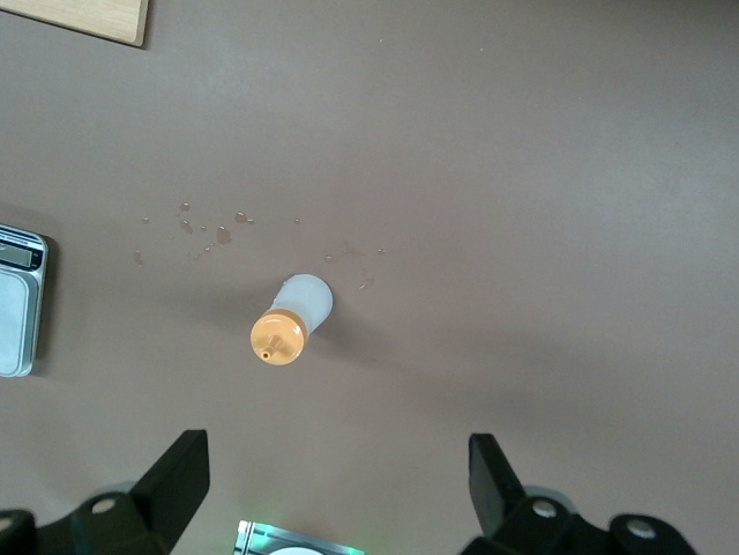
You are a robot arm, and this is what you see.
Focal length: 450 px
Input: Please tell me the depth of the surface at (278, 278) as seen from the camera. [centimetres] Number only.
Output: 59.1
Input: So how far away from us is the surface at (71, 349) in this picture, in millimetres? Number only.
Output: 623
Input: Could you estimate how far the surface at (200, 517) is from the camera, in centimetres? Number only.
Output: 67.5
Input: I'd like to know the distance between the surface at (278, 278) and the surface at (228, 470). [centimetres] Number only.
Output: 30.4
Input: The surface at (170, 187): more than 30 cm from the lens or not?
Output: Yes.
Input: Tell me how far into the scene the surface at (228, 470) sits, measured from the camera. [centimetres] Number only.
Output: 65.6
